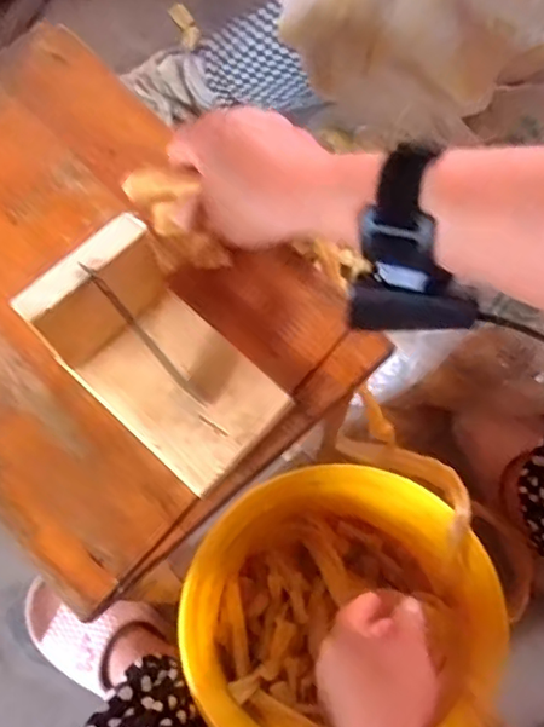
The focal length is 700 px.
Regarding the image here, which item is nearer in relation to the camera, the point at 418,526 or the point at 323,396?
the point at 323,396

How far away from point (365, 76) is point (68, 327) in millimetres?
510

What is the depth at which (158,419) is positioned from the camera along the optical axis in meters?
0.39

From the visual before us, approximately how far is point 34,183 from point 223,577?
386 mm

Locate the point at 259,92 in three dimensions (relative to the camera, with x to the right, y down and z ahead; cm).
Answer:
(-1.4, -31.6, 86.5)

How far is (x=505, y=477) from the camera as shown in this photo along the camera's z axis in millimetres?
789

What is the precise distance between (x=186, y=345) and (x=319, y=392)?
0.08 m

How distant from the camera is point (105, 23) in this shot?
1104 millimetres

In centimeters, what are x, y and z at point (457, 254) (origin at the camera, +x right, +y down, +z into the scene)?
(8.7, -4.8, 33.2)

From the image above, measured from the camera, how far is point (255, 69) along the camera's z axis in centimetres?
86.9

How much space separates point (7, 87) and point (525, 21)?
51.5cm

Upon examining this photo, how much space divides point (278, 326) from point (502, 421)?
1.448ft

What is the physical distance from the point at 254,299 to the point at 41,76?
0.738 feet

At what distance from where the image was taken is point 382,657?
38.7 cm

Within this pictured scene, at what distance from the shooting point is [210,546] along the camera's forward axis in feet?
1.92

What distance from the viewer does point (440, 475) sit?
66.6cm

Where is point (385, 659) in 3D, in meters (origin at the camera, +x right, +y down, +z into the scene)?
(0.064, 0.170, 0.386)

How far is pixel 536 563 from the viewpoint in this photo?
2.514 feet

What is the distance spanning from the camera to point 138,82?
0.89 meters
